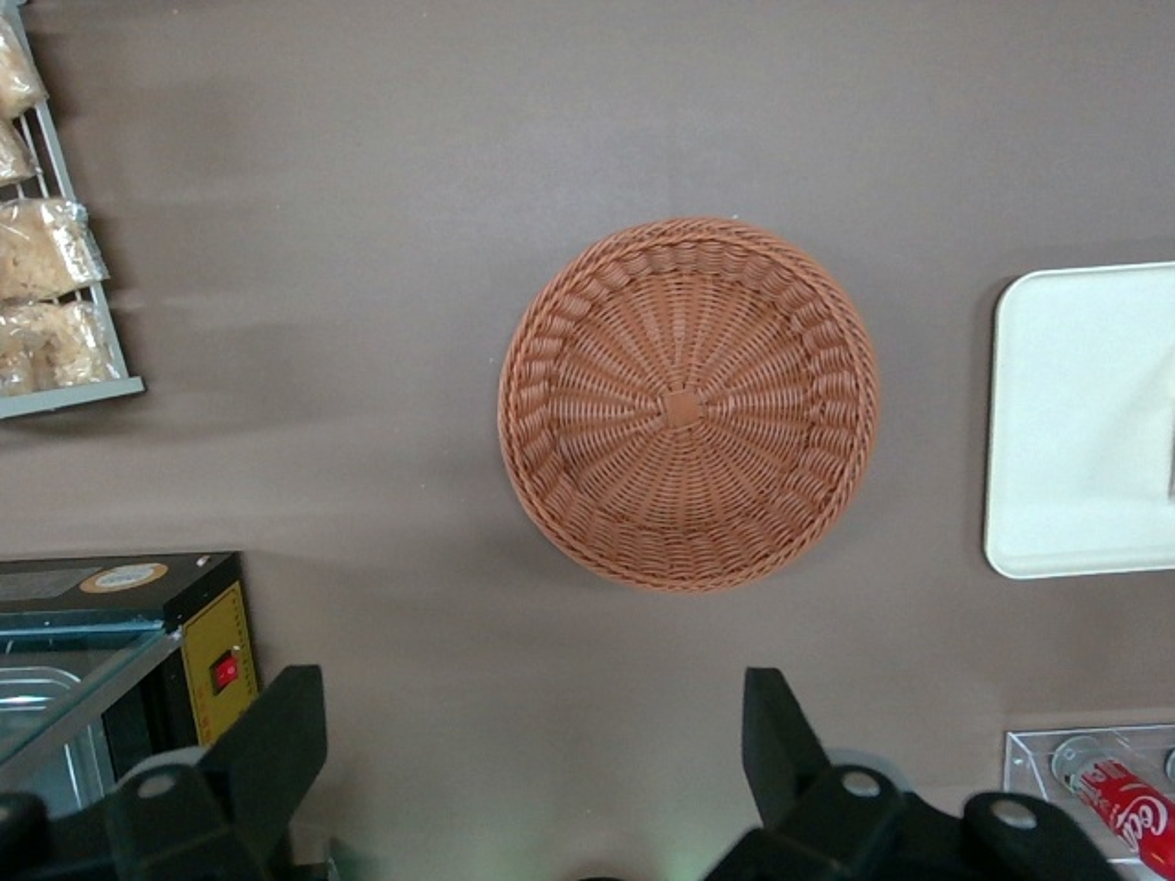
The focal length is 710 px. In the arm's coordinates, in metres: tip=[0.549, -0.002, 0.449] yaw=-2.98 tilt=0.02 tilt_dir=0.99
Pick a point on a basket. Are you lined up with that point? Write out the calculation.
Basket: at (687, 401)
Going straight down, the gripper lands at: (582, 417)
Error right in the image ≈ 0.087 m
Error up in the image ≈ 0.013 m
Image right, in the arm's axes = (cos(yaw), sin(yaw)) = (cos(-2.98), sin(-2.98)) = (-0.987, -0.161)
Image up, in the arm's axes = (-sin(yaw), cos(yaw)) = (0.161, -0.987)
Move = error right * image right + error up * image up = 0.087 * (-0.987, -0.161) + 0.013 * (0.161, -0.987) = (-0.084, -0.027) m
Goal = tip + move = (0.549, -0.002) + (-0.084, -0.027) = (0.465, -0.029) m
Distance to move = sqrt((-0.084)^2 + (-0.027)^2) = 0.088 m
Lined up (within 0.02 m)? 0.088 >= 0.02, so no
